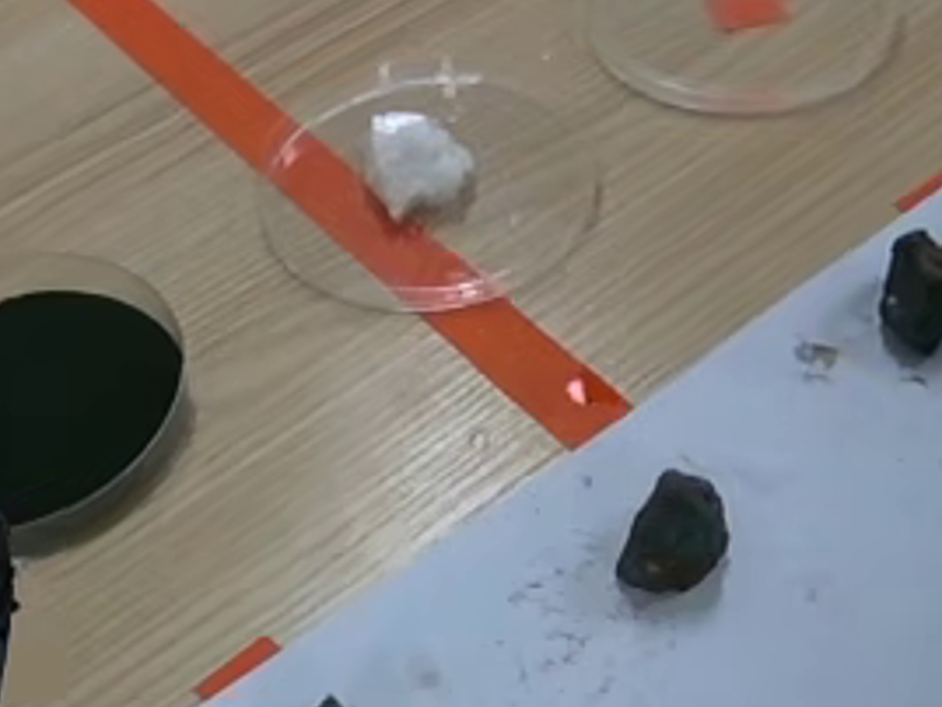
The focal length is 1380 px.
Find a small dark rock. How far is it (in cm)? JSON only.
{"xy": [677, 533], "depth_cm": 28.9}
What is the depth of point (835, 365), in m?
0.330
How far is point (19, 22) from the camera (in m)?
0.437
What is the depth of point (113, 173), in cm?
39.3
